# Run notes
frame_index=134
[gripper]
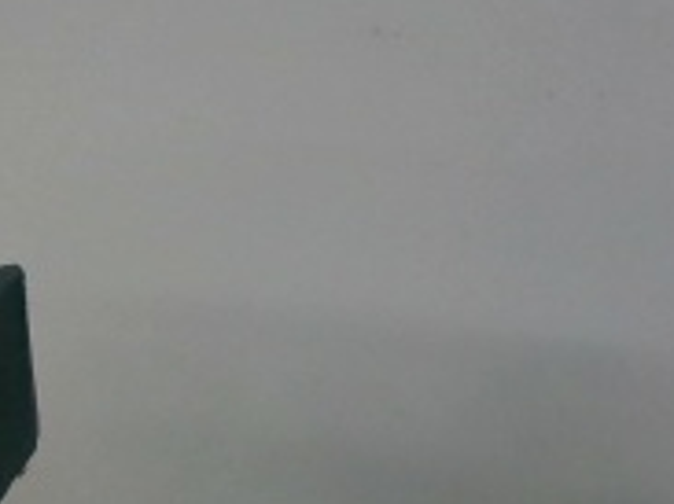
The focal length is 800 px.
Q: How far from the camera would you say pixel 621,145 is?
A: 19.9cm
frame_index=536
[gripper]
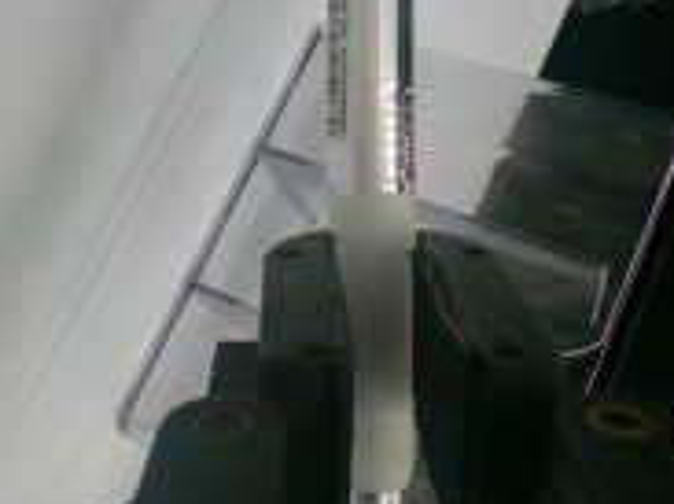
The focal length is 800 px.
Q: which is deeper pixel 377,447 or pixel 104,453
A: pixel 104,453
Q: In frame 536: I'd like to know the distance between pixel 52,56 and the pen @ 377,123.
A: 8.0cm
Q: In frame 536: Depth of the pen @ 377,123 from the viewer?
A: 8.7cm
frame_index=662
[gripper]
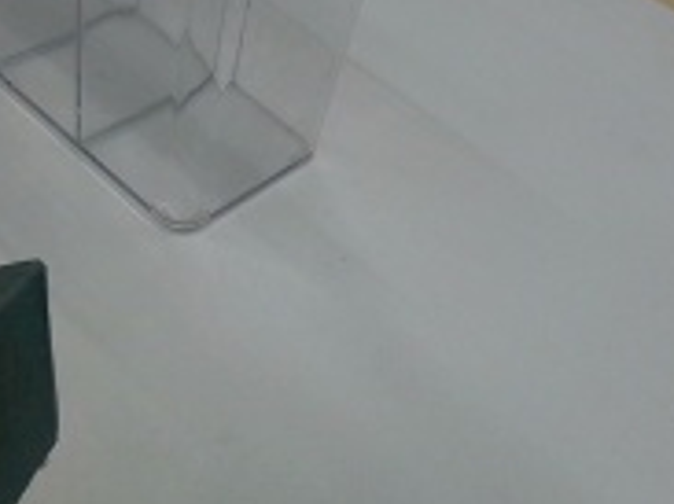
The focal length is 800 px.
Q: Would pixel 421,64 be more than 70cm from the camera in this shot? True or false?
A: false
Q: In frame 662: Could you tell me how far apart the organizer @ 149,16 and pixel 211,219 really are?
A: 6.1cm
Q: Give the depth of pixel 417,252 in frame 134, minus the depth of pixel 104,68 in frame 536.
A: 3.0cm
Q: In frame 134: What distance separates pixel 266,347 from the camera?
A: 17.1cm
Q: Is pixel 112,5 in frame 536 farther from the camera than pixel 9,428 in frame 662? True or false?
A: true
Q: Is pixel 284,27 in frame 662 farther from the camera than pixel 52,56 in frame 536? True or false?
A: true
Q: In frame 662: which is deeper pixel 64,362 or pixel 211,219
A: pixel 211,219
